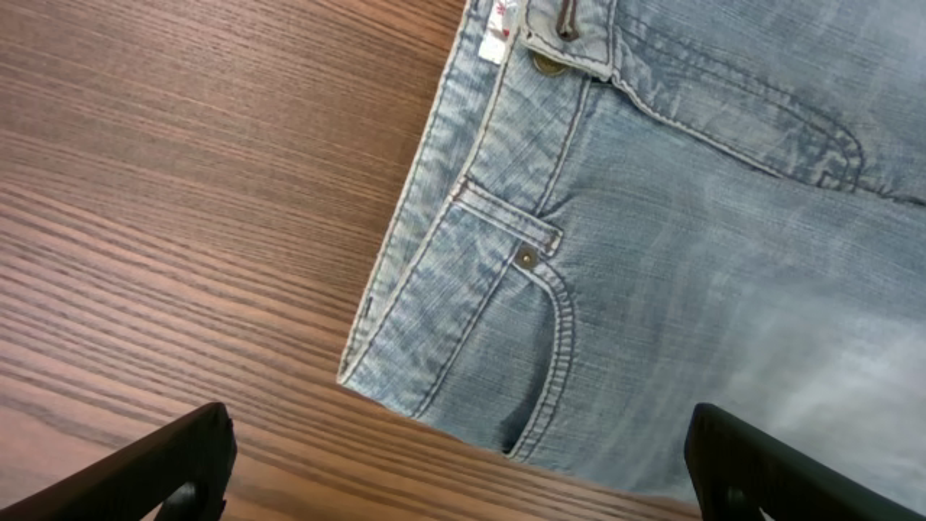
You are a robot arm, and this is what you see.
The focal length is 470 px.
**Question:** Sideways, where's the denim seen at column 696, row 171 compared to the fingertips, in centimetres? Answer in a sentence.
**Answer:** Seen from the wrist camera, the denim seen at column 696, row 171 is offset from the fingertips by 11.0 cm right.

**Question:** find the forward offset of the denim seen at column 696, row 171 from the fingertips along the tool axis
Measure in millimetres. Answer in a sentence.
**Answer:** Ignoring sideways offset, the denim seen at column 696, row 171 is ahead of the fingertips along the gripper's pointing direction by 146 mm.

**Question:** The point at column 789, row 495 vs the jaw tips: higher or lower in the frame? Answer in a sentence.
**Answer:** In the frame, the point at column 789, row 495 appears lower than the jaw tips.

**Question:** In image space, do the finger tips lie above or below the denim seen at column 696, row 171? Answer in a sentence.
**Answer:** In the frame, the finger tips are below the denim seen at column 696, row 171.

